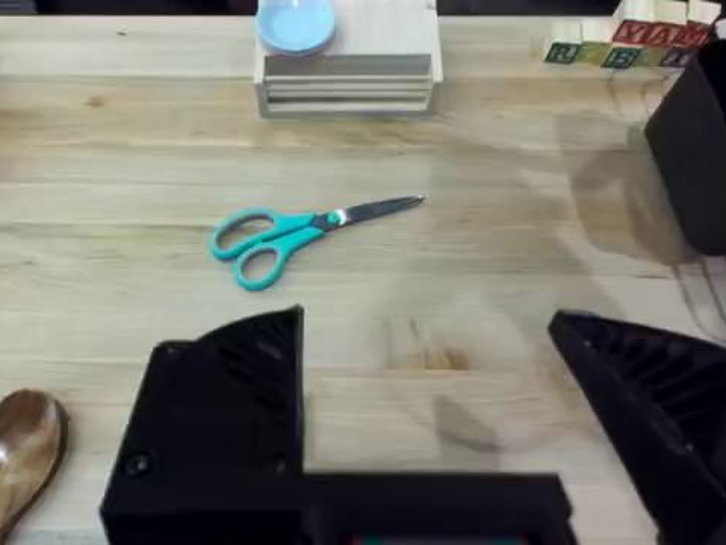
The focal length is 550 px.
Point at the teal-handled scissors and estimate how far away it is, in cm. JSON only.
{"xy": [298, 235], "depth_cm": 52.2}
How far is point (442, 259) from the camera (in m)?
0.520
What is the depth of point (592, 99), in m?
0.581
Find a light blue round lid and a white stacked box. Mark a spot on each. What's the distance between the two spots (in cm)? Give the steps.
Light blue round lid: pixel (297, 23), depth ~ 54.2 cm
White stacked box: pixel (347, 64), depth ~ 55.1 cm
Difference across the image ~ 6.2 cm
Depth difference = 55.1 - 54.2 = 0.9 cm
Distance = sqrt(difference across the image**2 + depth difference**2) = sqrt(6.2**2 + 0.9**2) = 6.3 cm
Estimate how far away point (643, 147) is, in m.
0.557
